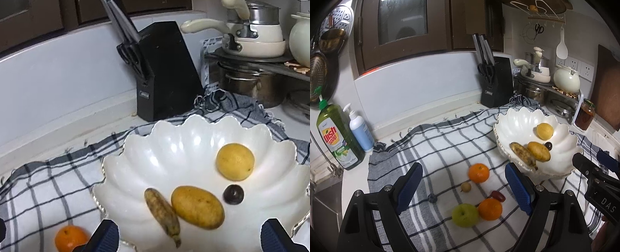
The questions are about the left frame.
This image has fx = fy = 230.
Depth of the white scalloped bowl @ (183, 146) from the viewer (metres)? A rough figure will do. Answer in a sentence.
Seen from the camera, the white scalloped bowl @ (183, 146) lies at a depth of 0.40 metres.
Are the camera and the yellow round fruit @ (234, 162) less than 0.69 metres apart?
yes
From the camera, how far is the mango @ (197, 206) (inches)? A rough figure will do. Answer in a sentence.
The mango @ (197, 206) sits 10 inches from the camera.
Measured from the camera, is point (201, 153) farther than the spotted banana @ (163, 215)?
yes
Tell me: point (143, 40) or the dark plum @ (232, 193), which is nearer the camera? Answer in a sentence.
Measured from the camera, the closer of point (143, 40) and the dark plum @ (232, 193) is the dark plum @ (232, 193).
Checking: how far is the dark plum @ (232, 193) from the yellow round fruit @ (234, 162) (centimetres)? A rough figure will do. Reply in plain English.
Straight-line distance, the dark plum @ (232, 193) to the yellow round fruit @ (234, 162): 5 centimetres.
